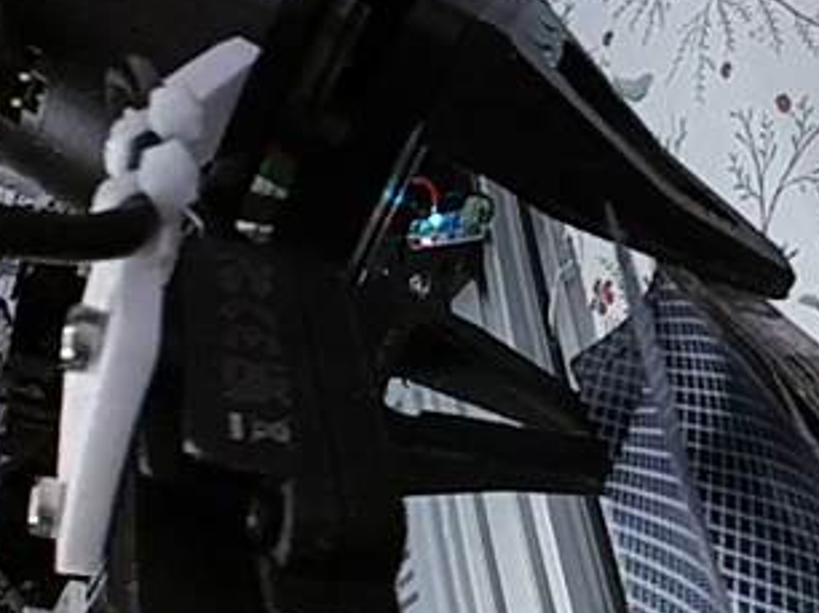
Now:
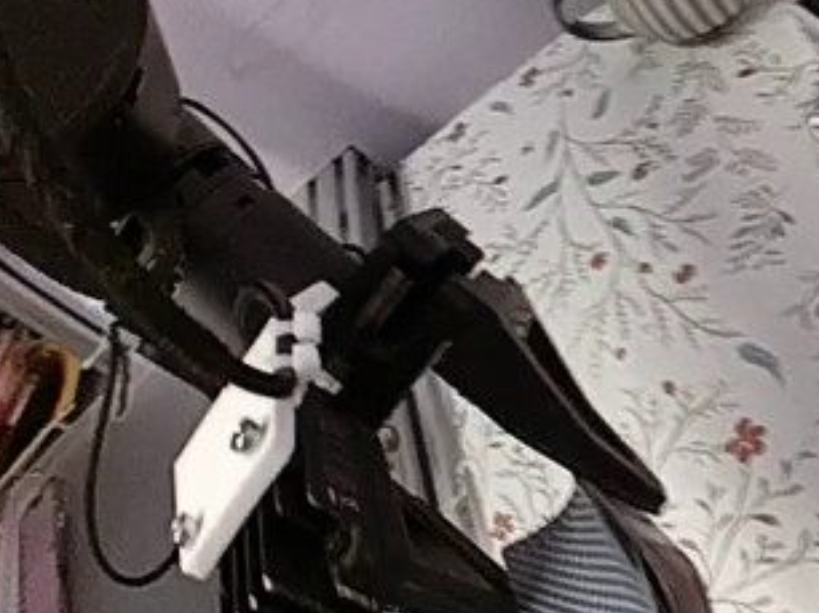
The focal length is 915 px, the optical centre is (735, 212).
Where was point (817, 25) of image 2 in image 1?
out of view
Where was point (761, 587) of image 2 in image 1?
out of view
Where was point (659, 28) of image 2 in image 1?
out of view
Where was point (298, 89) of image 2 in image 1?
out of view
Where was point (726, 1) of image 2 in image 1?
out of view
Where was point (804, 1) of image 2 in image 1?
out of view
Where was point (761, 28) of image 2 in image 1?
out of view
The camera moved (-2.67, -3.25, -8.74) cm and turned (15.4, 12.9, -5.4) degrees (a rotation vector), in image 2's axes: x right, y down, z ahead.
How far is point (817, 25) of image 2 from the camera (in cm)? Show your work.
Same point in image 1: out of view, so can't triangulate
Estimated depth: about 44.7 cm
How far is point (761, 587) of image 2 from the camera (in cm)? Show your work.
Same point in image 1: out of view, so can't triangulate
Estimated depth: about 32.9 cm
